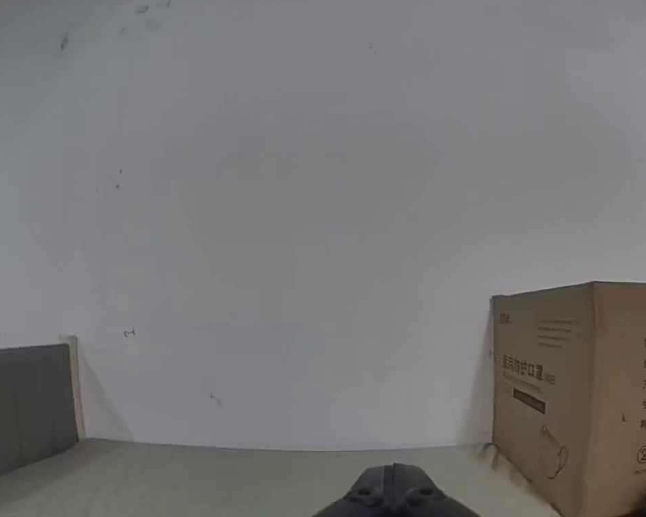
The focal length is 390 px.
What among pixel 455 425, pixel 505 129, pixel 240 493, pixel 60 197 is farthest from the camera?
pixel 60 197

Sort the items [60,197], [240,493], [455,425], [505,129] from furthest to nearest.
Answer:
[60,197], [505,129], [455,425], [240,493]

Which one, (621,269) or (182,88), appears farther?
(182,88)

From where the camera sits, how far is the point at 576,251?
1.189 metres

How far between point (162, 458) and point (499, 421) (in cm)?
108.4

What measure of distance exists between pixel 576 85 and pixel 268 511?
1.833 meters

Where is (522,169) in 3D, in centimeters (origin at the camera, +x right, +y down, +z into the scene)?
(70.2, -34.3, 125.2)

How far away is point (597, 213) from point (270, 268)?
1208mm

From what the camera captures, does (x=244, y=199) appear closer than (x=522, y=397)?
No

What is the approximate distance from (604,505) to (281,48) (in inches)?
68.96

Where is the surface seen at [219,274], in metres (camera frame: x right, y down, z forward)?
(-0.350, 0.047, 1.288)

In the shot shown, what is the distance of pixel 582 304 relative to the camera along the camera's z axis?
631 millimetres

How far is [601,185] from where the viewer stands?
1.217m

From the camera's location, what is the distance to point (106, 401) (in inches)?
49.40

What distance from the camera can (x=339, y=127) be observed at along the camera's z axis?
4.374 ft

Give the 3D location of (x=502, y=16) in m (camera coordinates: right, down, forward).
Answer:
(0.716, -1.082, 1.364)

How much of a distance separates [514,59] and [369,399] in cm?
142.6

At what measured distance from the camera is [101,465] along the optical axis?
0.953 meters

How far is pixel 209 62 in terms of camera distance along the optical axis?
1.437m

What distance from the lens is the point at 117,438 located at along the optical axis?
1.228m

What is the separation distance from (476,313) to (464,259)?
185mm

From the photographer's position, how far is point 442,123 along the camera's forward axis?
130.3 cm

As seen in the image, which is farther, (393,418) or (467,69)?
(467,69)
